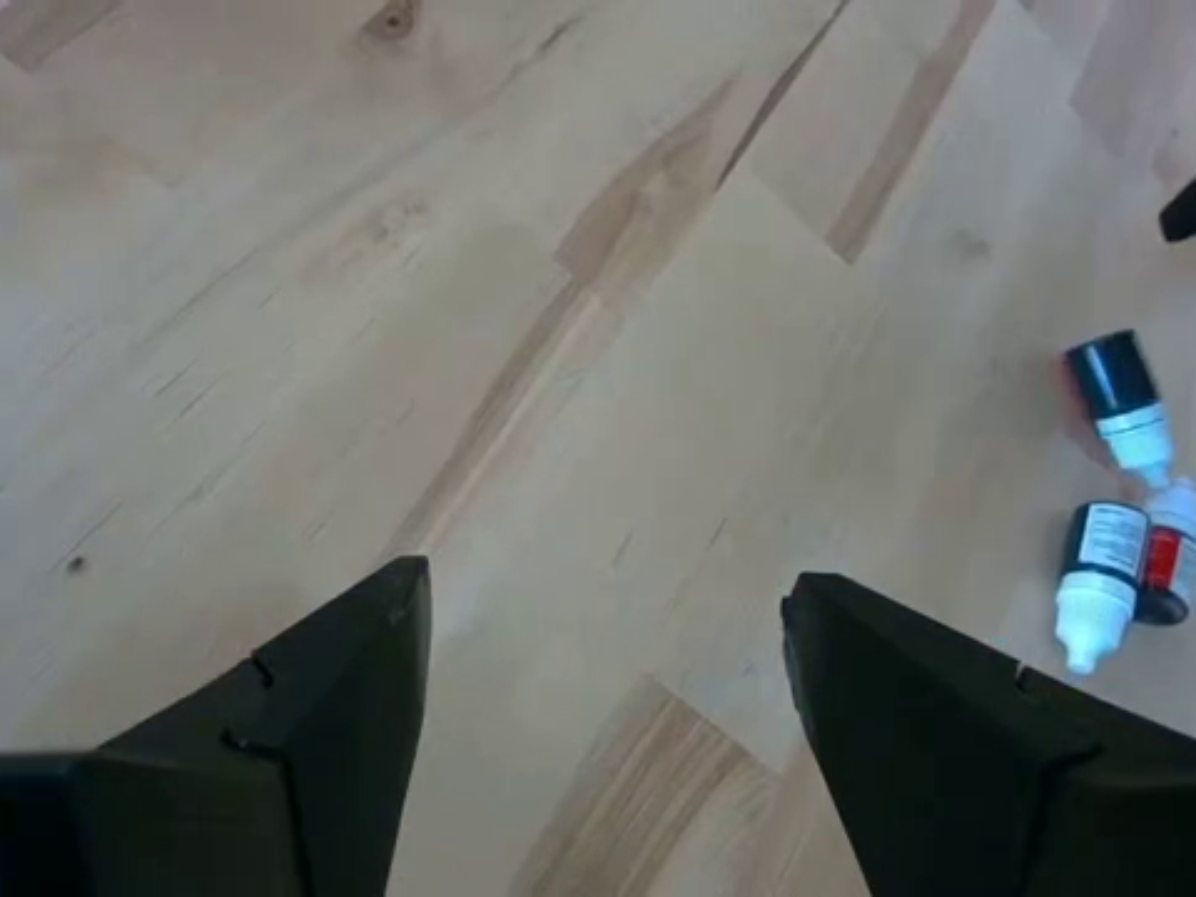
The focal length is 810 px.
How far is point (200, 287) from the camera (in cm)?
15.3
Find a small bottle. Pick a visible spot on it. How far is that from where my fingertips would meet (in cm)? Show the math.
Where the fingertips would meet: pixel (617, 597), depth ≈ 11.0 cm
Small bottle: pixel (1102, 559), depth ≈ 21.6 cm
Ahead = object depth - fingertip depth = 21.6 - 11.0 = 10.6 cm
Right of the fingertips ≈ 14.1 cm
Down from the fingertips ≈ 0.9 cm
Total distance = √(ahead² + right² + down²) = √(10.6² + 14.1² + 0.9²) = 17.7 cm
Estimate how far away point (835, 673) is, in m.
0.092
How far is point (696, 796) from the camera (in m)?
0.169
